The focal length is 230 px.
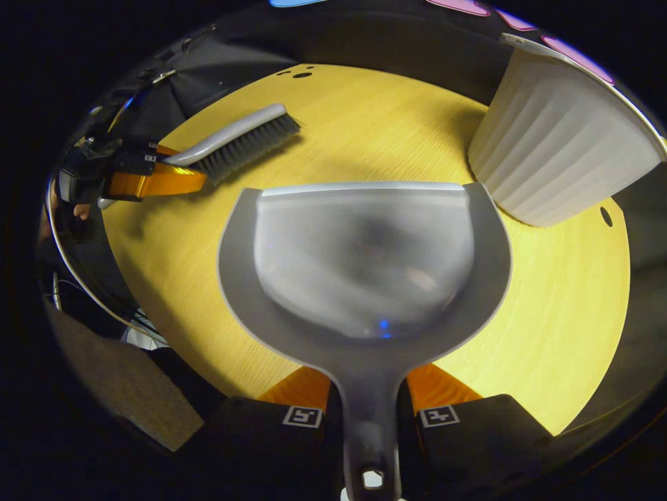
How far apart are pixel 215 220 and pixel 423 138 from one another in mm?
272

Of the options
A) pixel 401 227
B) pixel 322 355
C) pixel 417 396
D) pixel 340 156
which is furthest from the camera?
pixel 340 156

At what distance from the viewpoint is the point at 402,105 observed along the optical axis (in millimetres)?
267

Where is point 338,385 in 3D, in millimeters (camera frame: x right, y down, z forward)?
(0, 76, 91)

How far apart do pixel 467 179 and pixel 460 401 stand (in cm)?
24.2

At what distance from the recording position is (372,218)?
0.17 m

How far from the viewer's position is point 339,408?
0.07 metres

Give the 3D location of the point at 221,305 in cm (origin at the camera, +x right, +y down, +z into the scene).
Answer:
(-10.6, 5.6, 18.3)

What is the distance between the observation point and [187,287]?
191mm

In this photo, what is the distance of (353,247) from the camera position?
0.549 feet

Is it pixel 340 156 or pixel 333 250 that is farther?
pixel 340 156

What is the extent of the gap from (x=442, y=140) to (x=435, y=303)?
234 mm

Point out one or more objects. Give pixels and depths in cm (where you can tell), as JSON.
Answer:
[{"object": "grey dustpan", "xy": [365, 265], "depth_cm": 16.2}, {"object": "grey floor", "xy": [128, 390]}, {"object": "broom", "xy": [232, 142], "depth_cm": 18.5}, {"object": "bin", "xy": [558, 149]}]

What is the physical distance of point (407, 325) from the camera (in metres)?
0.14

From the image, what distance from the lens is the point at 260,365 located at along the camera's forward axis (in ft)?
0.53

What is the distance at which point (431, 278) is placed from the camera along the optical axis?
151 millimetres

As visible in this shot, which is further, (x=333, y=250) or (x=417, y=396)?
(x=333, y=250)

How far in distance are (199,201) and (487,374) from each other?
36.7cm
